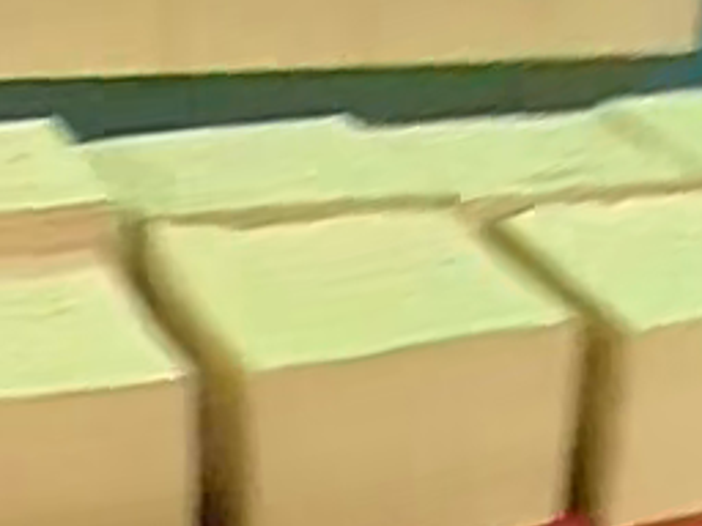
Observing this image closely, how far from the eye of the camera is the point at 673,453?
2.433 feet

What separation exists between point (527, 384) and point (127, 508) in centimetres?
17.9

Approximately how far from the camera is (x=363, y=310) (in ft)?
2.556

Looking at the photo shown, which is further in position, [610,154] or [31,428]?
[610,154]

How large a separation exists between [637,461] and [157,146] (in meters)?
0.292

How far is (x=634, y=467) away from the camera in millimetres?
734

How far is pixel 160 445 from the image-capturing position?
65.1 cm

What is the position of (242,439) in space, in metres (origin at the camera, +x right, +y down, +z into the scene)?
(-0.046, 0.075, 0.662)

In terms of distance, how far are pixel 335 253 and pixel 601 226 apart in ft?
0.473

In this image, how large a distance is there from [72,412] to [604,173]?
0.351m

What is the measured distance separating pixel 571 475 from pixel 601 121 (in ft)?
0.847

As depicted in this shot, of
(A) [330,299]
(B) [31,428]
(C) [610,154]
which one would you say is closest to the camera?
(B) [31,428]

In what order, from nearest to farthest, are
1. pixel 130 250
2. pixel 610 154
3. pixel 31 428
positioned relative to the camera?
1. pixel 31 428
2. pixel 130 250
3. pixel 610 154

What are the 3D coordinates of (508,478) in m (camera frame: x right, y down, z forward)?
(0.071, 0.097, 0.710)

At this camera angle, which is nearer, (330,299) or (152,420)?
(152,420)

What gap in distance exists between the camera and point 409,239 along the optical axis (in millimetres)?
777

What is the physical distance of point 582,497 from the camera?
0.738 metres

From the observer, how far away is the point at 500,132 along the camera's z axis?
899 mm

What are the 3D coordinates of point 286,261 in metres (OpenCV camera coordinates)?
(-0.031, -0.001, 0.759)

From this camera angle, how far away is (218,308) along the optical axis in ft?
2.481

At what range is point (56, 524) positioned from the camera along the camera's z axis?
25.63 inches

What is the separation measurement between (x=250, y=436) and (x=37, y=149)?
20.5cm

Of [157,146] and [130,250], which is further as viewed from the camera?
[157,146]
